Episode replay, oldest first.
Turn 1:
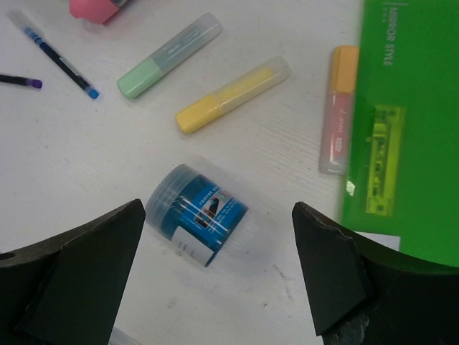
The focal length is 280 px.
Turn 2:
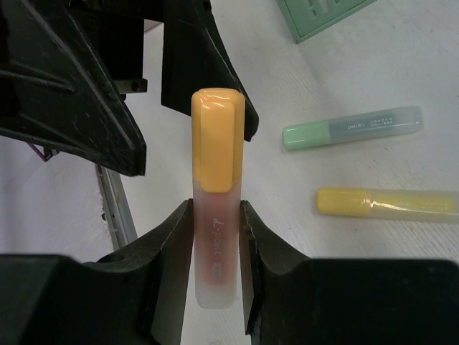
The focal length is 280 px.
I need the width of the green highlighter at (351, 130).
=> 2.4 cm
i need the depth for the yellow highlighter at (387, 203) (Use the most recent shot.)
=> 22.7 cm
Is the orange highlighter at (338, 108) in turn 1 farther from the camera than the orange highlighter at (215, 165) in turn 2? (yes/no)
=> yes
